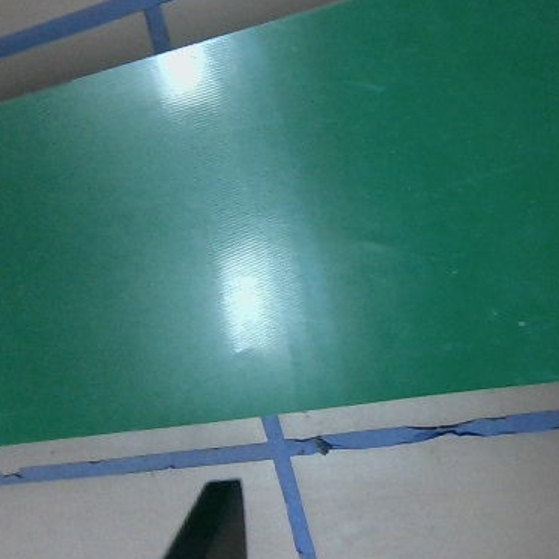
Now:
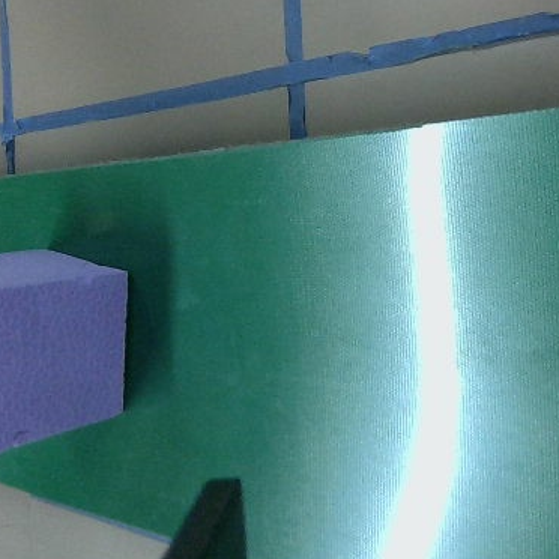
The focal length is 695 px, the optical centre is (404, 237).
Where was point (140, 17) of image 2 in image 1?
out of view
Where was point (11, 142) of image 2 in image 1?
out of view
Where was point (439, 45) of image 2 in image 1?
out of view
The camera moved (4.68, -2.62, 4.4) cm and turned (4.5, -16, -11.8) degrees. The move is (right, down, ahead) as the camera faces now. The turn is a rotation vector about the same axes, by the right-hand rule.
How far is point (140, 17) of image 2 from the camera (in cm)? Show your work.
Match in image 1: out of view, so can't triangulate
Depth by eye ≈ 37.0 cm
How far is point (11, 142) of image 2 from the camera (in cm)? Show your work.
Match in image 1: out of view, so can't triangulate
Depth by eye ≈ 44.4 cm
